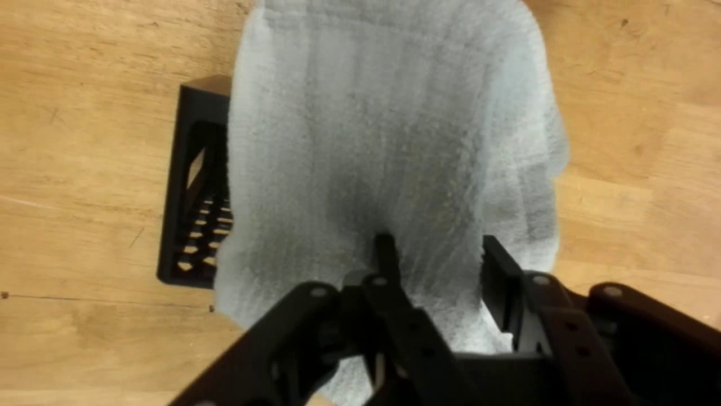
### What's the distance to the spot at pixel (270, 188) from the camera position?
approx. 0.145 m

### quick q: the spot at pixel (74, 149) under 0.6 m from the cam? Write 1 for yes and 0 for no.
1

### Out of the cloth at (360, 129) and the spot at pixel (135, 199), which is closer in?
the cloth at (360, 129)

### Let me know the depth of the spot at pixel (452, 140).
approx. 0.135 m

